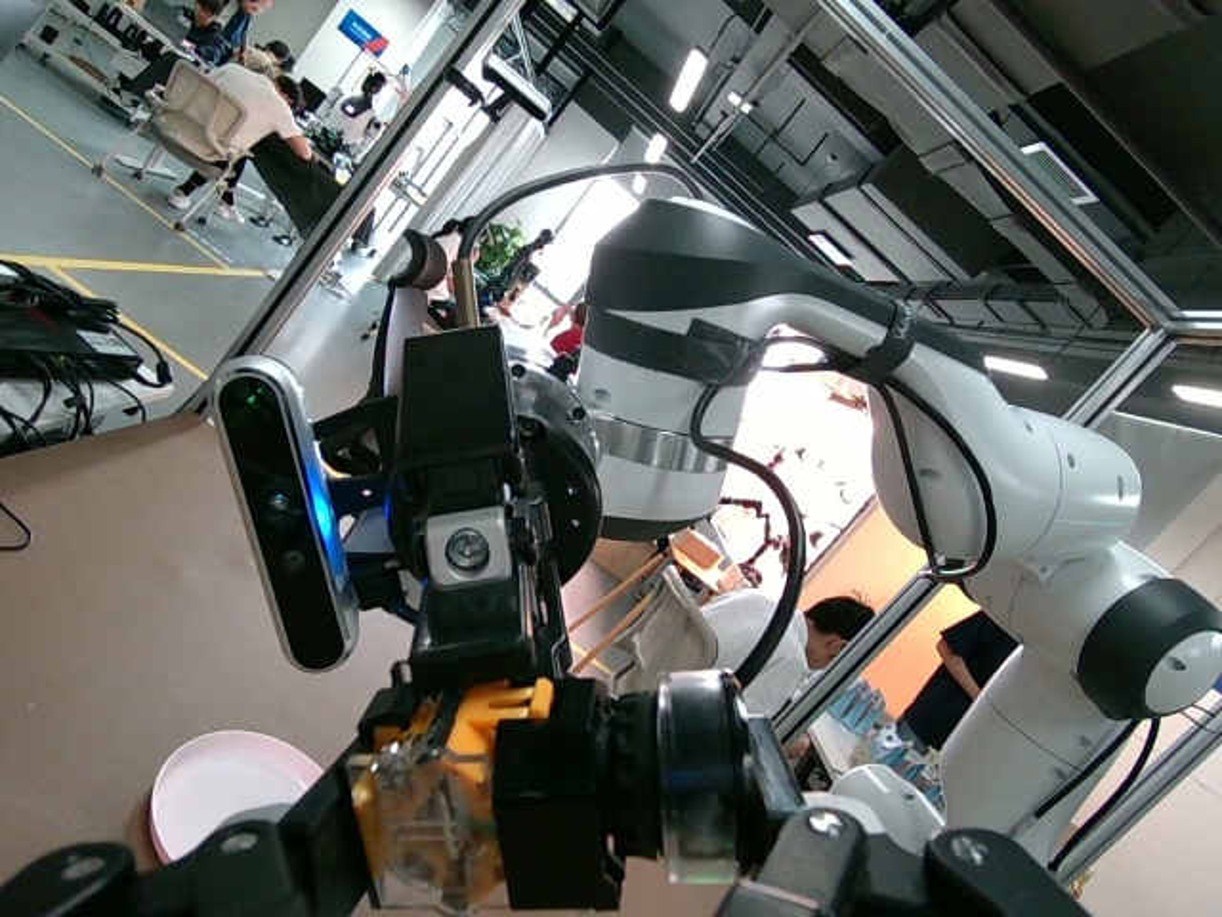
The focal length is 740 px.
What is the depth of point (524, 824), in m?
0.116
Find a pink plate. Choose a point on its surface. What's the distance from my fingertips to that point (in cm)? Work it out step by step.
Where the fingertips would meet: at (570, 746), depth ≈ 16.4 cm
Pink plate: at (222, 774), depth ≈ 69.6 cm
Forward = object depth - fingertip depth = 69.6 - 16.4 = 53.2 cm
Right of the fingertips ≈ -36.4 cm
Down from the fingertips ≈ 23.0 cm
Total distance = sqrt(forward^2 + right^2 + down^2) = sqrt(53.2^2 + (-36.4)^2 + 23.0^2) = 68.4 cm
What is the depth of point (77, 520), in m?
0.854
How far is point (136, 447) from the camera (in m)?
1.056
